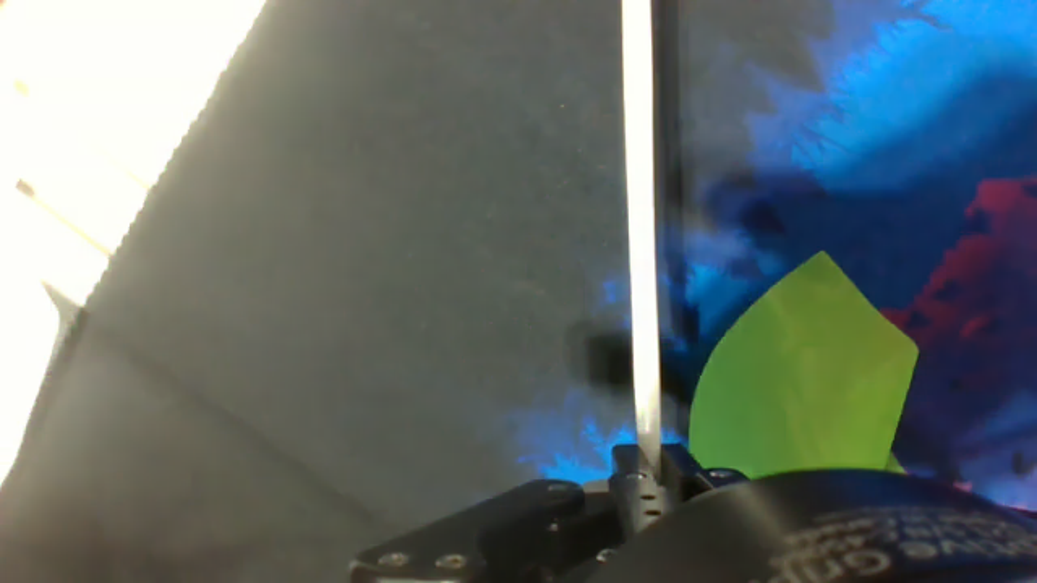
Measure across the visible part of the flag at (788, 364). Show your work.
Real size ≈ 10.0 cm
Endpoints: (712, 354), (910, 382)
Size in pixels = √((910 − 712)² + (382 − 354)²) = 200 px
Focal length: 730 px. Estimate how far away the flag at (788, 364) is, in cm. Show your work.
Distance = focal length × real size ÷ size in pixels = 730 × 10.0 ÷ 200 = 36.5 cm
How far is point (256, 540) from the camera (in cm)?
42.0
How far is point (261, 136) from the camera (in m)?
0.381
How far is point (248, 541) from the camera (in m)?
0.420
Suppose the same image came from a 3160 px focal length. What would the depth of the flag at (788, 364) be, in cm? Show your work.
Distance = focal length × real size ÷ size in pixels = 3160 × 10.0 ÷ 200 = 158.0 cm
